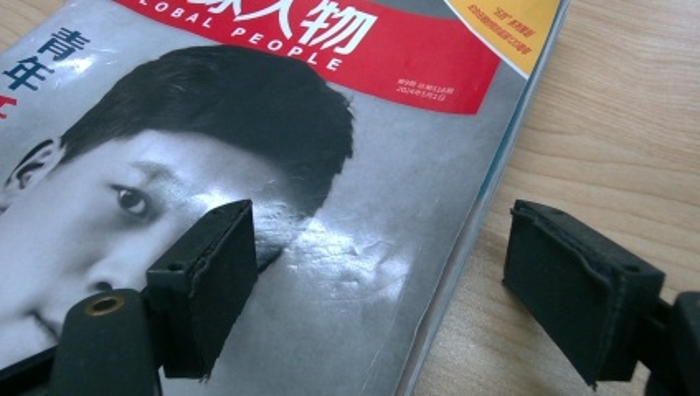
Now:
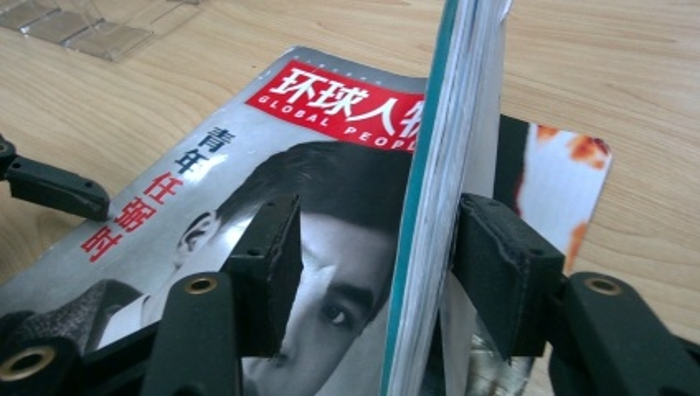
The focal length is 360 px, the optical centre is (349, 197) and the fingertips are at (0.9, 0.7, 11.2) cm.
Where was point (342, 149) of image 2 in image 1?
[227, 55]
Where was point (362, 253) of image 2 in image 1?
[243, 182]
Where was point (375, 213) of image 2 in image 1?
[262, 134]
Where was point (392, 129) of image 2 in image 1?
[289, 31]
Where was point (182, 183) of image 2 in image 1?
[15, 103]
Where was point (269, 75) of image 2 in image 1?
out of view
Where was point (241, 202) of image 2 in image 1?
[95, 124]
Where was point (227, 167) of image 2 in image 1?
[79, 81]
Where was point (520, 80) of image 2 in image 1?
out of view
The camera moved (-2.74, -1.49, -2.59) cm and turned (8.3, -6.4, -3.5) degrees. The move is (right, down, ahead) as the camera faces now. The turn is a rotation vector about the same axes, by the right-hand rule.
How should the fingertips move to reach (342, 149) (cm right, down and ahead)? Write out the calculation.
Match in image 1: (227, 55)
Lens distortion: small
Without the rotation = (227, 55) rotated by (-8.3, 6.4, 3.5) degrees = (281, 110)
Parallax in x = 281 - 342 = -61 px
Pixels from centre = 281 - 349 = -68 px
Depth = (focal length * move right - pixels from centre * move ahead) / parallax = (360 * (-2.74) - (-68) * (-2.59)) / (-61) = (-986.4 - 176.12) / (-61) = -1162.52 / (-61) = 19.1 cm
Right of the camera = (x - centre x) * depth / focal length = (342 - 349) * 19.1 / 360 = -0.4 cm
Down from the camera = (y - centre y) * depth / focal length = (149 - 197) * 19.1 / 360 = -2.5 cm
From the fingertips = (right, down, depth) - fingertips = (-0.4, -2.5, 19.1) - (0.9, 0.7, 11.2) = (-1.3, -3.2, 7.9) cm
Between the fingers? no
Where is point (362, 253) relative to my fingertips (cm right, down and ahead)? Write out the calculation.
Match in image 1: (243, 182)
Lens distortion: small
Without the rotation = (243, 182) rotated by (-8.3, 6.4, 3.5) degrees = (285, 229)
Parallax in x = 285 - 362 = -77 px
Pixels from centre = 285 - 349 = -64 px
Depth = (focal length * move right - pixels from centre * move ahead) / parallax = (360 * (-2.74) - (-64) * (-2.59)) / (-77) = (-986.4 - 165.76) / (-77) = -1152.16 / (-77) = 15.0 cm
Right of the camera = (x - centre x) * depth / focal length = (362 - 349) * 15.0 / 360 = 0.5 cm
Down from the camera = (y - centre y) * depth / focal length = (253 - 197) * 15.0 / 360 = 2.3 cm
From the fingertips = (right, down, depth) - fingertips = (0.5, 2.3, 15.0) - (0.9, 0.7, 11.2) = (-0.4, 1.6, 3.8) cm
Between the fingers? no
